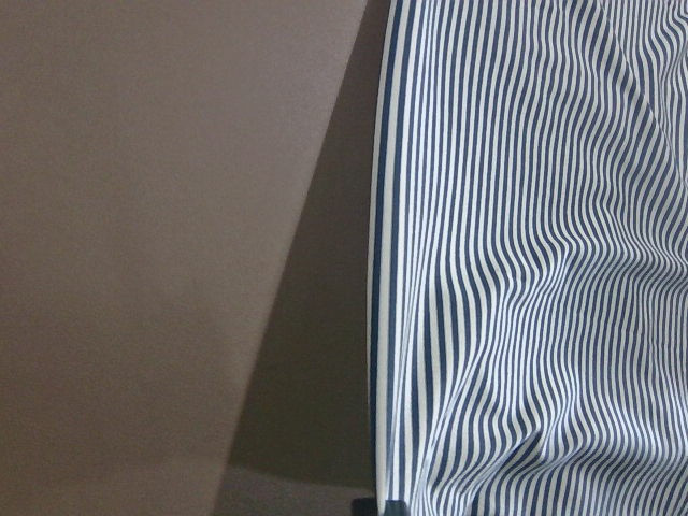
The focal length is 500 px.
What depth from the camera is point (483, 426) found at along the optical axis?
0.224 m

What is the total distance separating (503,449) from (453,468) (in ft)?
0.095

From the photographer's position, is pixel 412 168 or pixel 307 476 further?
pixel 412 168

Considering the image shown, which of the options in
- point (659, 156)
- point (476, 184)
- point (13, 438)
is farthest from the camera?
point (659, 156)

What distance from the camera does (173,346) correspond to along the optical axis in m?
0.182

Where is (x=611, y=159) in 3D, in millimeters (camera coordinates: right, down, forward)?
(154, -59, 289)

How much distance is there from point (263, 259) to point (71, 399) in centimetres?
8.3

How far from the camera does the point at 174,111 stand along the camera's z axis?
0.192m

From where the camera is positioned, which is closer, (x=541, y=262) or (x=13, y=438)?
(x=13, y=438)

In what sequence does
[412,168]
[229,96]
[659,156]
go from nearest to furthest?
[229,96]
[412,168]
[659,156]

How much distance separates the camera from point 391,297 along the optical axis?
7.10 inches

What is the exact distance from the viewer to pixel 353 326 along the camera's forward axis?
0.707 feet

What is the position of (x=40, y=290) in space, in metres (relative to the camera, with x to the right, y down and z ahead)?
(-0.101, 0.010, 0.165)

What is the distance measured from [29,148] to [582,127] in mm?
269

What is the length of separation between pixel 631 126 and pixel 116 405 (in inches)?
12.07

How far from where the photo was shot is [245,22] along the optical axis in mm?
210

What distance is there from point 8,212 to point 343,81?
0.470 ft

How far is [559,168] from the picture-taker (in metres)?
0.275

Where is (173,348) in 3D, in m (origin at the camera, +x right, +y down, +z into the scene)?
(-0.062, 0.032, 0.182)

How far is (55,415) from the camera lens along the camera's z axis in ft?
0.534

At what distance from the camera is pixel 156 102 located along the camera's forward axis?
0.190m

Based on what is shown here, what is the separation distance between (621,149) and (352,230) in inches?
7.12

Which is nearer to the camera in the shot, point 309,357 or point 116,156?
point 116,156
